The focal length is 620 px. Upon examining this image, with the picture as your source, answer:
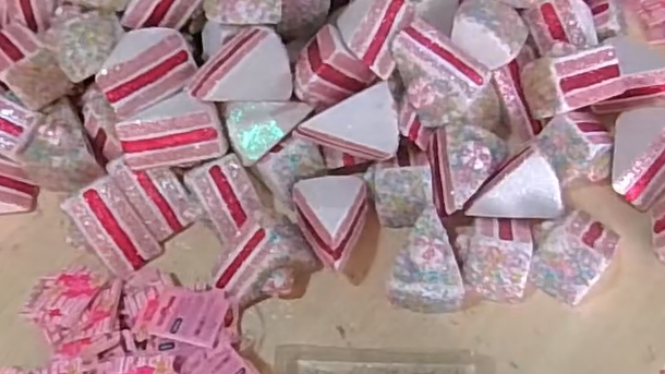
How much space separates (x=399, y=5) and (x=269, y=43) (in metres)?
0.13

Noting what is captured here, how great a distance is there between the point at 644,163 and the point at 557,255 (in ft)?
0.45

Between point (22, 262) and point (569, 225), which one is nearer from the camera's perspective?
point (569, 225)

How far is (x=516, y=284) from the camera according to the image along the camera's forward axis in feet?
1.80

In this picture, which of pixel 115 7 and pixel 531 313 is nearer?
pixel 531 313

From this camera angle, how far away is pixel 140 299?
24.07 inches

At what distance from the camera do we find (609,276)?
0.59 metres

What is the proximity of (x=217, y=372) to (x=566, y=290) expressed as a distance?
0.32m

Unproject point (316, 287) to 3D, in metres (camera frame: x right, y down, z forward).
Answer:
(-0.015, 0.096, 0.604)

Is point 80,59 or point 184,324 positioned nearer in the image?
point 184,324

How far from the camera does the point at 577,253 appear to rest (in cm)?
52.7

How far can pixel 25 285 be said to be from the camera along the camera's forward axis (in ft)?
2.13

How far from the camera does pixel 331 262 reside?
55.4 cm

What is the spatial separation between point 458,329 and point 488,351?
0.109ft

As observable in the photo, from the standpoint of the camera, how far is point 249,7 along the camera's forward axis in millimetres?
586

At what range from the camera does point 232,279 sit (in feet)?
1.95

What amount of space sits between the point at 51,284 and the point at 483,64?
1.552ft

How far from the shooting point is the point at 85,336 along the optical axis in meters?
0.59

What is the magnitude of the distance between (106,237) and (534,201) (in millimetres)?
410

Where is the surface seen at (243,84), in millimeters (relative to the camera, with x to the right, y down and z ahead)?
(-81, -94, 575)

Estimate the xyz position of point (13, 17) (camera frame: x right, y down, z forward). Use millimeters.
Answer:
(-342, -182, 690)
